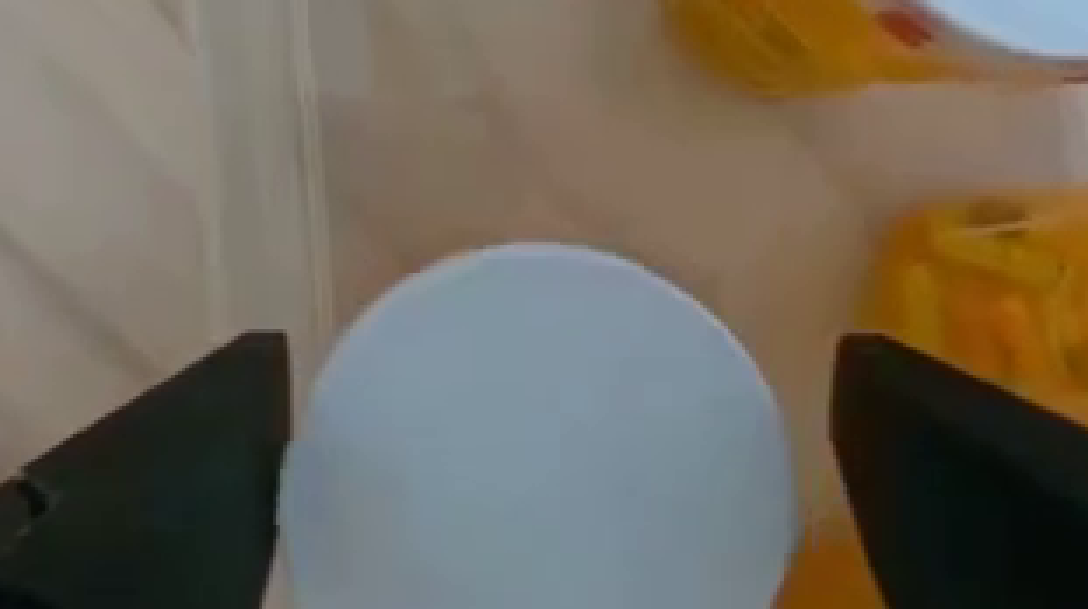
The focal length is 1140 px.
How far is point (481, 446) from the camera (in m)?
0.094
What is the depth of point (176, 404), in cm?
8.6
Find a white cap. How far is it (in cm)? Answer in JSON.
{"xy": [533, 477], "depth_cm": 9.3}
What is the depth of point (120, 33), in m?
0.163
